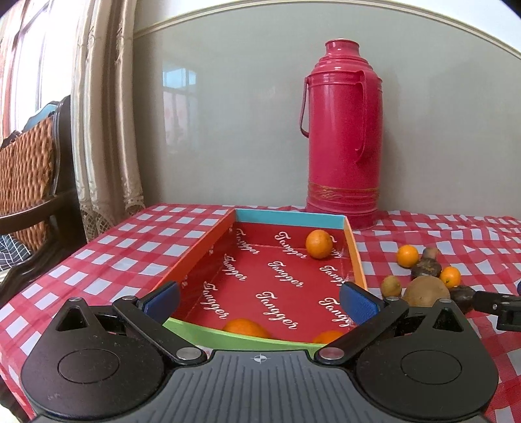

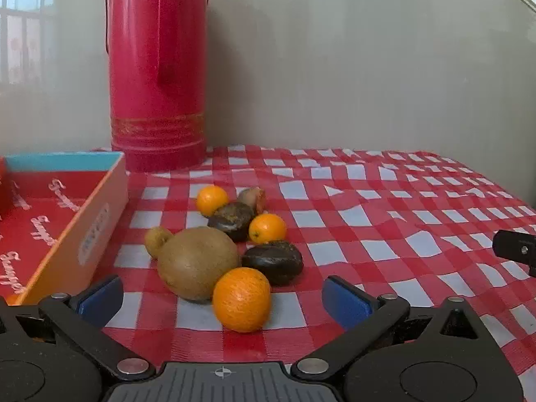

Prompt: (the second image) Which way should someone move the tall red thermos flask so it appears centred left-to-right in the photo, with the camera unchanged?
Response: right

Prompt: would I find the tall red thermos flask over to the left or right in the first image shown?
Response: right

